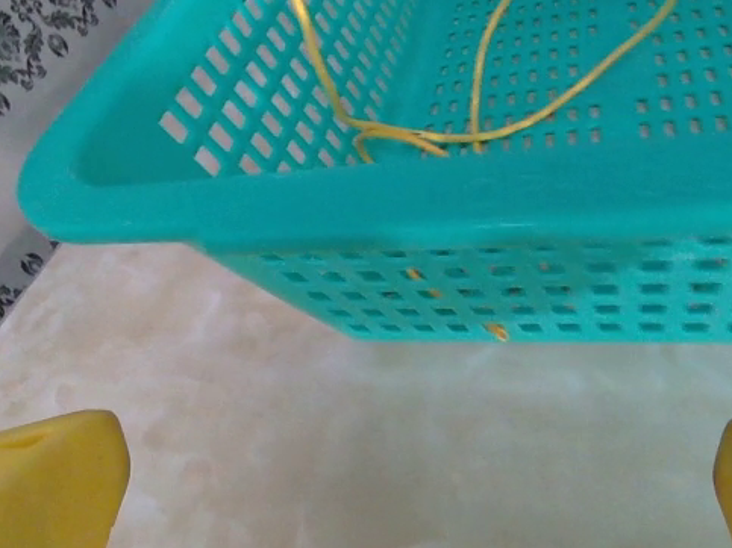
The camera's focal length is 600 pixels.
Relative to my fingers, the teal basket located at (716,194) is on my right.
